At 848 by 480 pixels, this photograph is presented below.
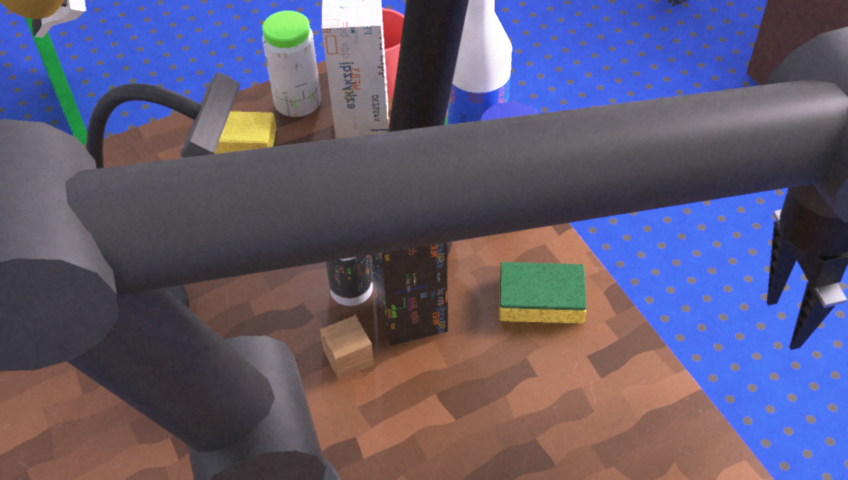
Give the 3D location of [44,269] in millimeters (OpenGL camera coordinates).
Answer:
(-217, -17, -591)

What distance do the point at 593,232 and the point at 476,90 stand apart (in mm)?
1211

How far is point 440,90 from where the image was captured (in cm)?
102.9

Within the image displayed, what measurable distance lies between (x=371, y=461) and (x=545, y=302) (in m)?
0.266

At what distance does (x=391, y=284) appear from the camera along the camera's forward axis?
1089 mm

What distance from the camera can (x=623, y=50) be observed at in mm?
2764

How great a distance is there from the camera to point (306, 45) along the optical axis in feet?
4.359

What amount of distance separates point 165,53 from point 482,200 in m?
2.276

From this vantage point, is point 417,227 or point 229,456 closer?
point 417,227

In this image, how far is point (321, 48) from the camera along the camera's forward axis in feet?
9.179

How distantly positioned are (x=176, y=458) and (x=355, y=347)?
222mm

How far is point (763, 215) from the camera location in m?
2.392

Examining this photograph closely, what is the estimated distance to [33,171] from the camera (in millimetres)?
628

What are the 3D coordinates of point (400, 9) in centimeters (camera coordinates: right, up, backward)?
(-6.6, 64.6, -289.4)

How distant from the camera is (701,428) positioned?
3.618ft

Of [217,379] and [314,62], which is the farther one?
[314,62]

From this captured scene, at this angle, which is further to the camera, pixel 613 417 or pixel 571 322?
pixel 571 322
